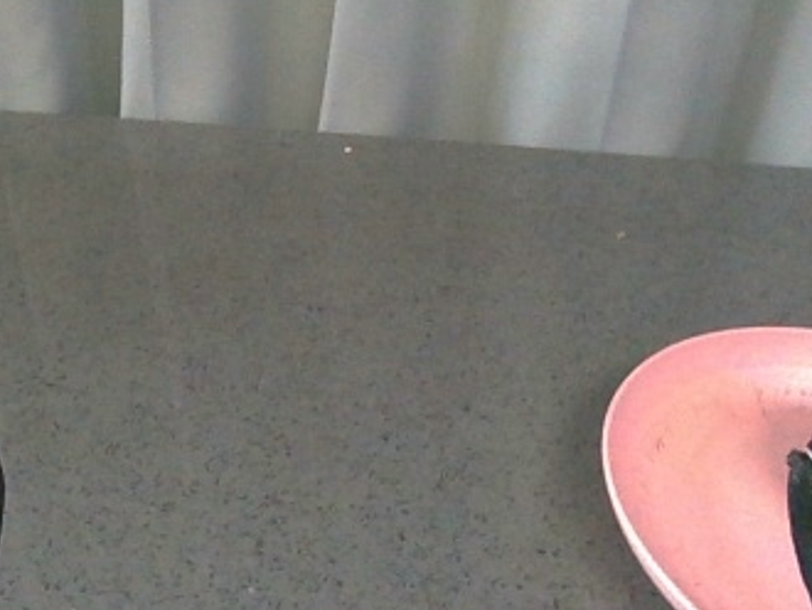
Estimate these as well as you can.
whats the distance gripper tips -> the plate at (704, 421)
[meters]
0.400
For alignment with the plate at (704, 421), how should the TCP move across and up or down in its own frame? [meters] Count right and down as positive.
(0.181, 0.222)
